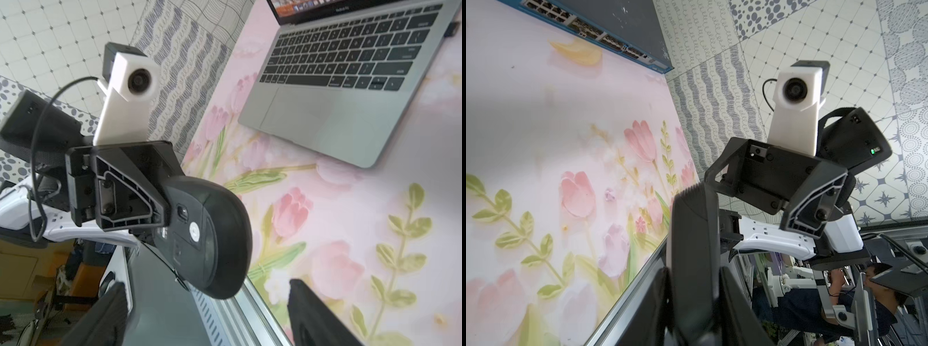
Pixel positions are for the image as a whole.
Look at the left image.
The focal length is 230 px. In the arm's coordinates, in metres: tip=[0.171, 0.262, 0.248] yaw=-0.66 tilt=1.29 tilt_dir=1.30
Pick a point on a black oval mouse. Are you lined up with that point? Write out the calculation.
Black oval mouse: at (211, 239)
Going straight down, the gripper lands at: (415, 324)
Gap right in the picture ≈ -0.008 m
Gap up in the picture ≈ 0.025 m
Picture right, in the arm's axes = (cos(yaw), sin(yaw)) = (cos(-0.66), sin(-0.66)) = (0.790, -0.613)
Picture up, in the arm's axes = (-sin(yaw), cos(yaw)) = (0.613, 0.790)
Move = gap right × picture right + gap up × picture up = -0.008 × (0.790, -0.613) + 0.025 × (0.613, 0.790) = (0.009, 0.025) m
Goal = tip + move = (0.171, 0.262) + (0.009, 0.025) = (0.180, 0.287) m
Distance to move = √(0.009² + 0.025²) = 0.027 m
Lined up (within 0.02 m)? 0.027 ≥ 0.02, so no
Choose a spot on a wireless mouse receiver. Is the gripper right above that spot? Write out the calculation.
Wireless mouse receiver: at (453, 28)
Going straight down, the gripper lands at: (415, 324)
Gap right in the picture ≈ 0.149 m
Gap up in the picture ≈ 0.245 m
Picture right, in the arm's axes = (cos(yaw), sin(yaw)) = (cos(-0.66), sin(-0.66)) = (0.790, -0.613)
Picture up, in the arm's axes = (-sin(yaw), cos(yaw)) = (0.613, 0.790)
Move = gap right × picture right + gap up × picture up = 0.149 × (0.790, -0.613) + 0.245 × (0.613, 0.790) = (0.268, 0.102) m
Goal = tip + move = (0.171, 0.262) + (0.268, 0.102) = (0.439, 0.364) m
Distance to move = √(0.268² + 0.102²) = 0.287 m
Lined up (within 0.02 m)? 0.287 ≥ 0.02, so no
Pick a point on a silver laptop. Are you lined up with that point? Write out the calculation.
Silver laptop: at (327, 116)
Going straight down, the gripper lands at: (415, 324)
Gap right in the picture ≈ 0.000 m
Gap up in the picture ≈ 0.241 m
Picture right, in the arm's axes = (cos(yaw), sin(yaw)) = (cos(-0.66), sin(-0.66)) = (0.790, -0.613)
Picture up, in the arm's axes = (-sin(yaw), cos(yaw)) = (0.613, 0.790)
Move = gap right × picture right + gap up × picture up = 0.000 × (0.790, -0.613) + 0.241 × (0.613, 0.790) = (0.148, 0.190) m
Goal = tip + move = (0.171, 0.262) + (0.148, 0.190) = (0.319, 0.452) m
Distance to move = √(0.148² + 0.190²) = 0.241 m
Lined up (within 0.02 m)? 0.241 ≥ 0.02, so no
